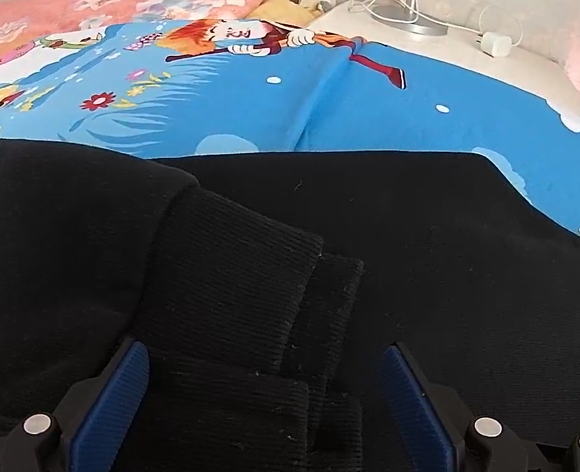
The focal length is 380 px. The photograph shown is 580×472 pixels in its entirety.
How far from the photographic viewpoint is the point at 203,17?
0.495 m

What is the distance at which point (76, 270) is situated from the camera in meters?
0.131

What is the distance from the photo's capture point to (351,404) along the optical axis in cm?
11.9

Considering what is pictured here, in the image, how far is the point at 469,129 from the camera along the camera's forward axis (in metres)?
0.289

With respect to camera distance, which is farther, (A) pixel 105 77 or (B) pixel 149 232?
(A) pixel 105 77

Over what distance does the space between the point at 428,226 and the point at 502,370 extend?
0.249 ft

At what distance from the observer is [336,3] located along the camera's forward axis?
746mm

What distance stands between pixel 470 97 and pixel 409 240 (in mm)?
245

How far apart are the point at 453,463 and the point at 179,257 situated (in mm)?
108

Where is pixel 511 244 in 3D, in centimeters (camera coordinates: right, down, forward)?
(10.9, 0.3, 16.5)

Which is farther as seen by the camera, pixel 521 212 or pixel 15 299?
pixel 521 212

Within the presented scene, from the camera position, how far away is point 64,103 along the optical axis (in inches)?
11.98

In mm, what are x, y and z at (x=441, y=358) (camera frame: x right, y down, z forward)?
(60, 48, 137)

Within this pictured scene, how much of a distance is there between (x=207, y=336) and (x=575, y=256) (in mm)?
183

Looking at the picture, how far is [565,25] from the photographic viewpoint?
570 mm

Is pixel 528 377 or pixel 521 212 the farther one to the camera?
pixel 521 212

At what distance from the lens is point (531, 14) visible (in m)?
0.595

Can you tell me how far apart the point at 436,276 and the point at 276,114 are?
0.174 m

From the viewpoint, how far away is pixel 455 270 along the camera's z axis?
0.161m

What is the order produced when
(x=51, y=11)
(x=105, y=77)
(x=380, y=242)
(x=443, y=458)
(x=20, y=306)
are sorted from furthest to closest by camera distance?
(x=51, y=11) → (x=105, y=77) → (x=380, y=242) → (x=20, y=306) → (x=443, y=458)

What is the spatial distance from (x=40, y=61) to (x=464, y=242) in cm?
56.9

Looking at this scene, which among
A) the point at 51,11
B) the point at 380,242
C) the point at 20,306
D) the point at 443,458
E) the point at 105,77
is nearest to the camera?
the point at 443,458

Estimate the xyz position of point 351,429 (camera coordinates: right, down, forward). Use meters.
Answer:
(0.020, 0.062, 0.112)
